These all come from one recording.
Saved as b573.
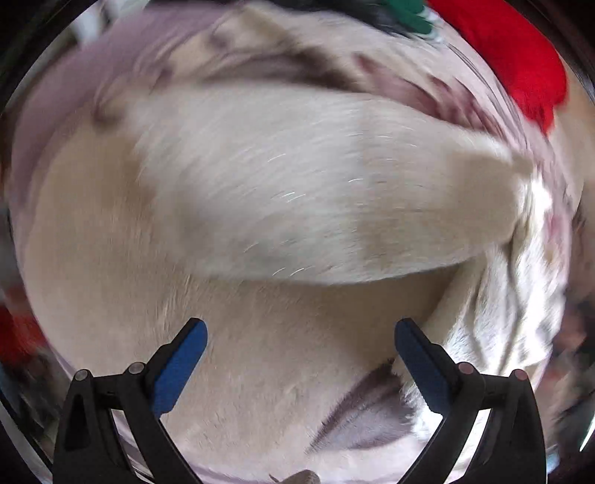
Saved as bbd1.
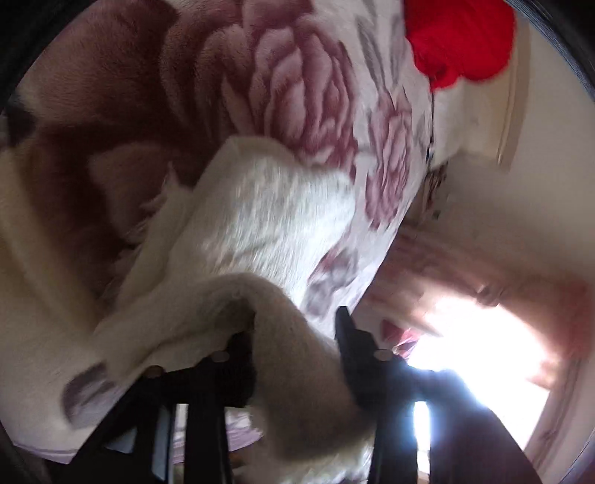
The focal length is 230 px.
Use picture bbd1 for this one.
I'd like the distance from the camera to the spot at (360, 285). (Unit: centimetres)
71.7 cm
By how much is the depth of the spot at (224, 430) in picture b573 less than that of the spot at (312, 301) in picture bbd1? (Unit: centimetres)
33.1 cm
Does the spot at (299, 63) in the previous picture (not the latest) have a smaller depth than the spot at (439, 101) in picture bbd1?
yes
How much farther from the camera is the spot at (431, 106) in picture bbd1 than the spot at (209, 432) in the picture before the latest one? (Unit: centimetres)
57.1 cm
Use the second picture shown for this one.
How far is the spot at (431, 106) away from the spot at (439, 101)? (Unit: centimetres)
5.8 cm
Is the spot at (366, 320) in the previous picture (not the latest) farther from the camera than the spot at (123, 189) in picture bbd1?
yes
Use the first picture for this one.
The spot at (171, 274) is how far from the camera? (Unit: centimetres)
12.9 cm
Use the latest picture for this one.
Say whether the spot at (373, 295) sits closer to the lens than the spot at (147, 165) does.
no
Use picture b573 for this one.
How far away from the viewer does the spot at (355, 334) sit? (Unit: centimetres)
15.4 cm
